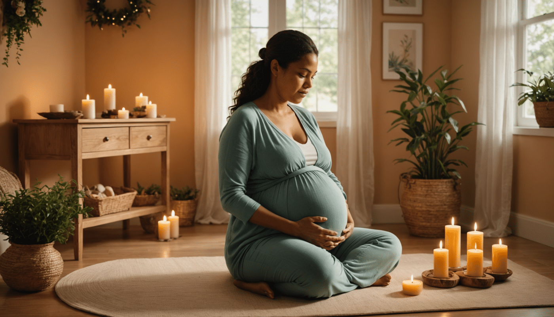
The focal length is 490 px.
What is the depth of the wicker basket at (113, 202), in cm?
316.4
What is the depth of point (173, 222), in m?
3.350
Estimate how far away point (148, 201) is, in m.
3.537
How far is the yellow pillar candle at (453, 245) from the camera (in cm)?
227.9
